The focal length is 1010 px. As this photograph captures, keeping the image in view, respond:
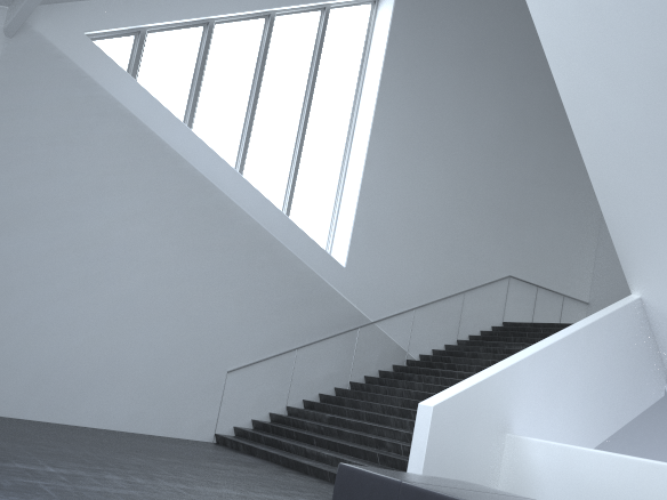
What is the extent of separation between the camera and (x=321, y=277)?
64.9 feet

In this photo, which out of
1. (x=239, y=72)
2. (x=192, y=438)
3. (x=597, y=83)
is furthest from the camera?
(x=239, y=72)

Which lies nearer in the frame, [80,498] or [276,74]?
[80,498]

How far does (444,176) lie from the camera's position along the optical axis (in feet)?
72.6

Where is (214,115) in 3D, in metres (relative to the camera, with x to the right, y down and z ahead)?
(-2.19, -2.47, 18.79)

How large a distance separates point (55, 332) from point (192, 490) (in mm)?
6658

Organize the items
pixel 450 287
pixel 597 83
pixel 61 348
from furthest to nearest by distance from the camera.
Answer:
pixel 450 287, pixel 61 348, pixel 597 83

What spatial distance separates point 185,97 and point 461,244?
24.3 feet

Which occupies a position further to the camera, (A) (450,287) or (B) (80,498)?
(A) (450,287)

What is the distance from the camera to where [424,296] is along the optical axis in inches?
856

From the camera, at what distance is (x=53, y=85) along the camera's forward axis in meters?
16.0

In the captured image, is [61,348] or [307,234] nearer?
[61,348]

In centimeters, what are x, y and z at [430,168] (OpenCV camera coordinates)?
(209, -177, 2180)

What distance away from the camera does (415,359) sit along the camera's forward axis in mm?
21586

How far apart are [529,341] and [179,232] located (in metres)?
7.70

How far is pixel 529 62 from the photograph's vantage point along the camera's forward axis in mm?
24069

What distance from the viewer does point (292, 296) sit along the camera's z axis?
19324 millimetres

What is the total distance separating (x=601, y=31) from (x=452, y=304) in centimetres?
1043

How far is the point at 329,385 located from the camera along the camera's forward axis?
20.0 metres

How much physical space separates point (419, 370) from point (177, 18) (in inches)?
322

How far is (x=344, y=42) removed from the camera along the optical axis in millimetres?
20908

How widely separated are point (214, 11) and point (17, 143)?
14.4 feet

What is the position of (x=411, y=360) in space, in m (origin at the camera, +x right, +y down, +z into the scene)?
(1.64, 2.31, 21.19)
